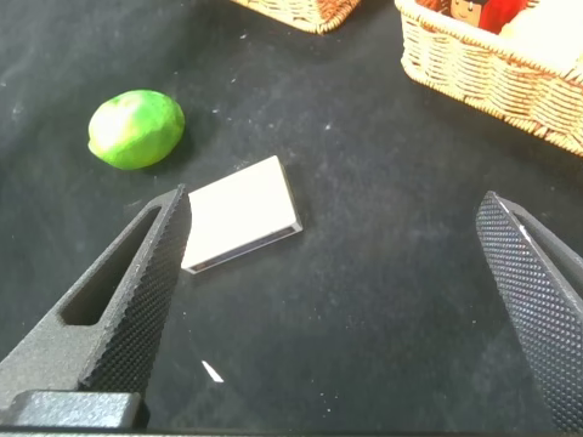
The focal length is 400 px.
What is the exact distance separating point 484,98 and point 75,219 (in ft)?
1.212

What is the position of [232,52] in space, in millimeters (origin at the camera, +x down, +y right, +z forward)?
(-169, -60, 405)

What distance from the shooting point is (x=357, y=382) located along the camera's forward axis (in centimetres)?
24.5

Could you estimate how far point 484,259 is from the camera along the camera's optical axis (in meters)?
0.249

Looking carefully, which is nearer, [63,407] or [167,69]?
[63,407]

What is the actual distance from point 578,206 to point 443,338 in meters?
0.119

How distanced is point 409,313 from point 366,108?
0.556ft

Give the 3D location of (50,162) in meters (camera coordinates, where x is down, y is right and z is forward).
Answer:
(-0.061, -0.258, 0.430)

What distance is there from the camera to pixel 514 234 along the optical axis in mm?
96

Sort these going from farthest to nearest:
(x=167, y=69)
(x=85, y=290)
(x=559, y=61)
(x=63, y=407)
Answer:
1. (x=167, y=69)
2. (x=559, y=61)
3. (x=85, y=290)
4. (x=63, y=407)

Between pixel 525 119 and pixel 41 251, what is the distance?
427mm

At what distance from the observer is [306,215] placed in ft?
0.998

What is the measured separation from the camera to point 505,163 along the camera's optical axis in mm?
267

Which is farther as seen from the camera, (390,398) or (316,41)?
(316,41)

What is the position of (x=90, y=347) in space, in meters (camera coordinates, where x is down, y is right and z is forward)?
(0.024, -0.037, 0.074)

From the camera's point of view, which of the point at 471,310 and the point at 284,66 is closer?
the point at 471,310

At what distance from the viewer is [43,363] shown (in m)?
0.071

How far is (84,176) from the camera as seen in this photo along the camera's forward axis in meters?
0.402

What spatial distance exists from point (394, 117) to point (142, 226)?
0.252m

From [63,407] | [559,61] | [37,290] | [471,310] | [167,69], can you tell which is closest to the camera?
[63,407]

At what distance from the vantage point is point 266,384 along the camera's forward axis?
263mm

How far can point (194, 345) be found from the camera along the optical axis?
291 mm

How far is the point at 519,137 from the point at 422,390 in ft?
0.602
